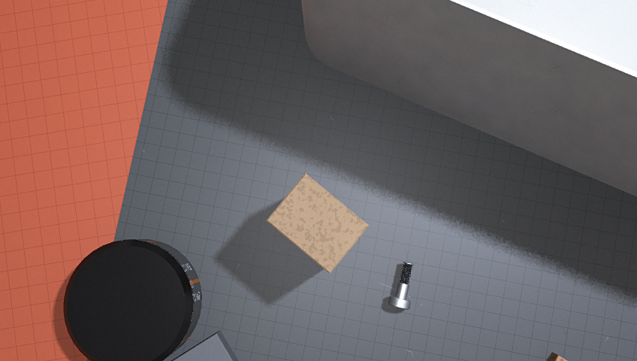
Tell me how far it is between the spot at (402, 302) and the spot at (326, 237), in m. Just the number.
0.096
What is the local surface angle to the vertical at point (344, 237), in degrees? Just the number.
90
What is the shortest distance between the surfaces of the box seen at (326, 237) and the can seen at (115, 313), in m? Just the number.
0.067
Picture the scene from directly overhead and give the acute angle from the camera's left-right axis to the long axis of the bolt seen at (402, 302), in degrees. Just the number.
77
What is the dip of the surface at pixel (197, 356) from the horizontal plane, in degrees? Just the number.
0
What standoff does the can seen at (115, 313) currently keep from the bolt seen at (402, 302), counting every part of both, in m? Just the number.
0.129
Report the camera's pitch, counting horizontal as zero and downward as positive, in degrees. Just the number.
85
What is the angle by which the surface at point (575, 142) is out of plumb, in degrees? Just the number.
0
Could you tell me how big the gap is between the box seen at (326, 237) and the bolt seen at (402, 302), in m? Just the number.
0.037
